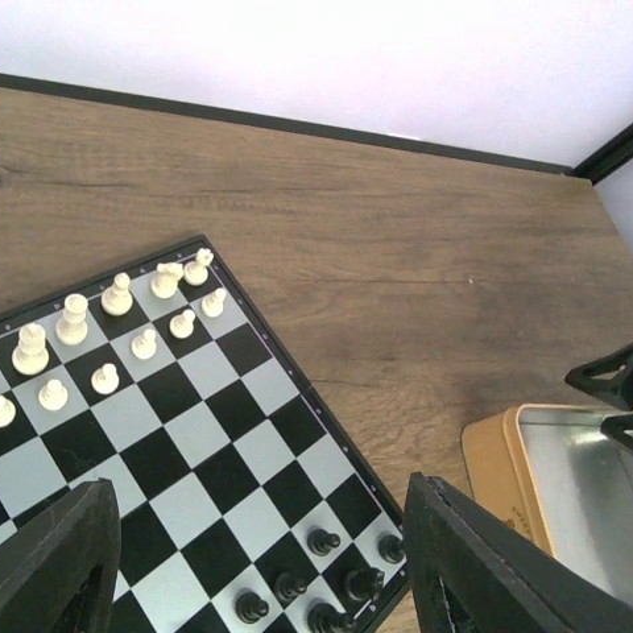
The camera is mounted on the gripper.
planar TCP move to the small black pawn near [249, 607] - 1 cm left, then 19 cm down
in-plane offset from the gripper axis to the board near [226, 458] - 2 cm left, then 14 cm down
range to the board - 32 cm
